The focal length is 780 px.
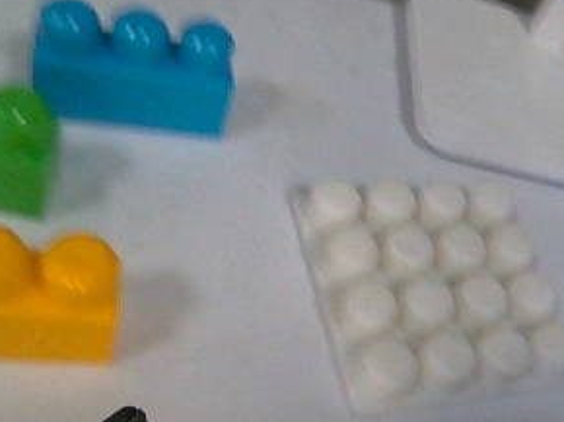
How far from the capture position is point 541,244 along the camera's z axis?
457mm

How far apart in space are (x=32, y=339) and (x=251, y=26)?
279 mm

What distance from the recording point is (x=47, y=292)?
30.1 cm

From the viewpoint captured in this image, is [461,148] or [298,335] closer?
[298,335]

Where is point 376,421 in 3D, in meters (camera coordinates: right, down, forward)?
(0.044, 0.097, 0.351)

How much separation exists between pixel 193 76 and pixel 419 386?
0.622ft

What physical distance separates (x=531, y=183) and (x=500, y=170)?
24 millimetres

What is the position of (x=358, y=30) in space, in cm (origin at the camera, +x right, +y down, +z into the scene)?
(5.5, -12.5, 55.4)

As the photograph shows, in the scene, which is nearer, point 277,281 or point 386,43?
point 277,281

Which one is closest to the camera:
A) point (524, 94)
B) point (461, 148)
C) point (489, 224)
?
point (489, 224)

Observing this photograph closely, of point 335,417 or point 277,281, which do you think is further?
point 277,281

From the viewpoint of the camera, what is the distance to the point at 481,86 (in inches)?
20.33

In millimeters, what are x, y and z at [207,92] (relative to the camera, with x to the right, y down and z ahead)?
(-36, -59, 412)

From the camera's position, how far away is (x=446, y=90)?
50.1 centimetres

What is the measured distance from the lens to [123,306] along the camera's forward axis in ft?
1.173

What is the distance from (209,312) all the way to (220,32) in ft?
0.461

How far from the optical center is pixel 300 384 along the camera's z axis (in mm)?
353

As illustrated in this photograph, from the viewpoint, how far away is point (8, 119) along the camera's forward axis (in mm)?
337

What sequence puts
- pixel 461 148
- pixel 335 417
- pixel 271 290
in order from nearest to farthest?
pixel 335 417
pixel 271 290
pixel 461 148

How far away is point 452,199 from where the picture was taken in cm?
42.1

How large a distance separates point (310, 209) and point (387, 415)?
0.372 ft

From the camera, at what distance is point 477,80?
51.8 cm

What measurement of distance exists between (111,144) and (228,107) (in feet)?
0.205
